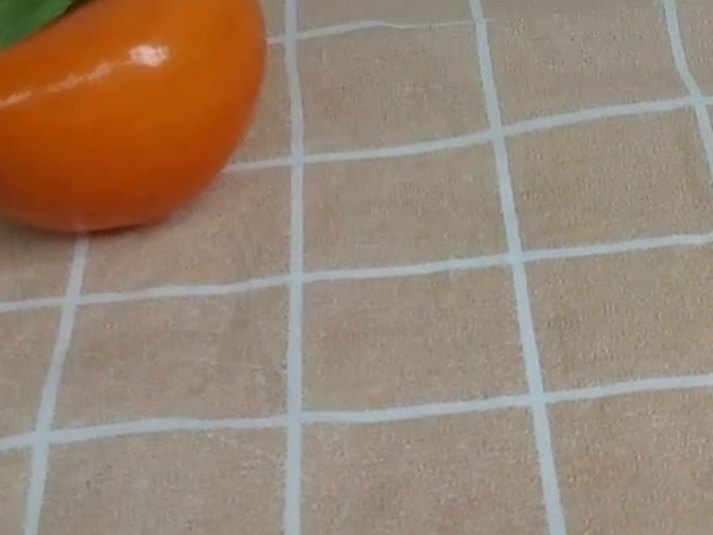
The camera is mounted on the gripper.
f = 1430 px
point (321, 330) camera depth ... 301 mm
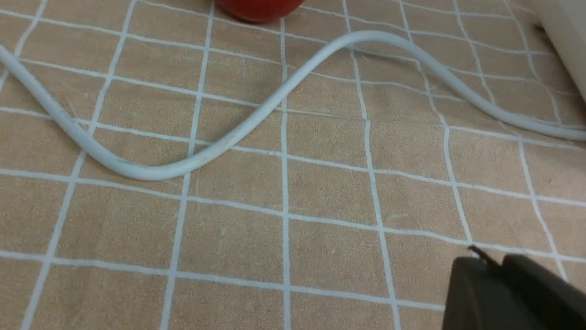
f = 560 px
point (581, 156) camera depth ... 362 mm
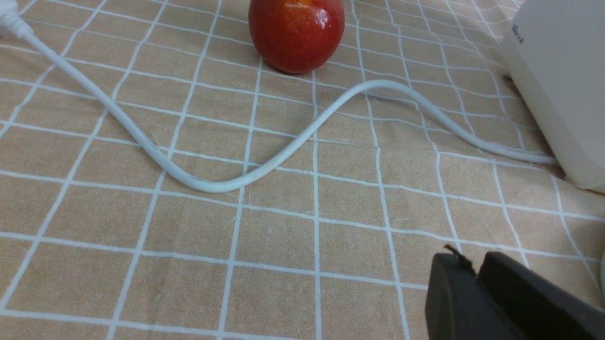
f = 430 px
point (300, 205) camera depth ... 258 mm
